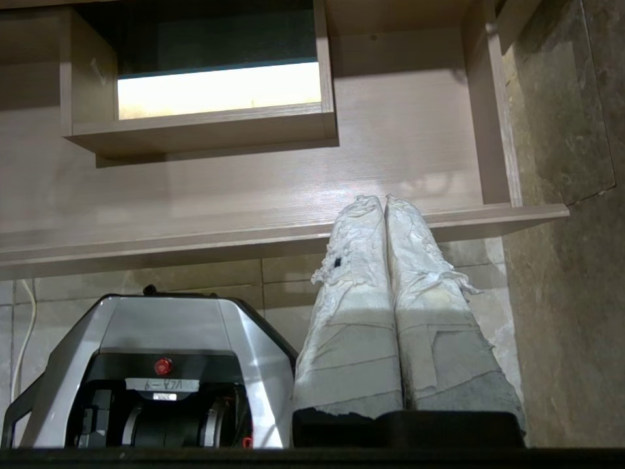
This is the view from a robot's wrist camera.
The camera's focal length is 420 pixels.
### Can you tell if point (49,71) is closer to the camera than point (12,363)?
yes

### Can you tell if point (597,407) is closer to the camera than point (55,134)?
yes

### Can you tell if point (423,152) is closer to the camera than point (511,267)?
yes

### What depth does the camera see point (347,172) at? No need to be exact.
761 millimetres

